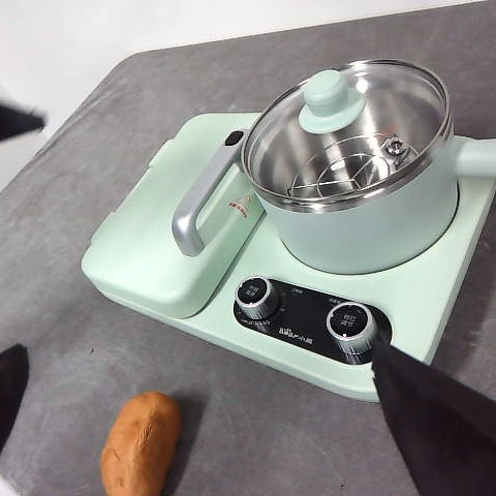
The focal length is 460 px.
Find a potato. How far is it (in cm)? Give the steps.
Pixel: (143, 444)
Edge pixels: (108, 437), (173, 455)
Size in pixels = √((173 − 108)² + (455 − 437)²) = 67 px
Physical size ≈ 5.9 cm
Distance = focal length × physical size / size in pixels = 460 × 5.9 / 67 = 40.5 cm
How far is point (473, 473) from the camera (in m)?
0.083
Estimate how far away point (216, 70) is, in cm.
84.1
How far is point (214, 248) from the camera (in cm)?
43.0
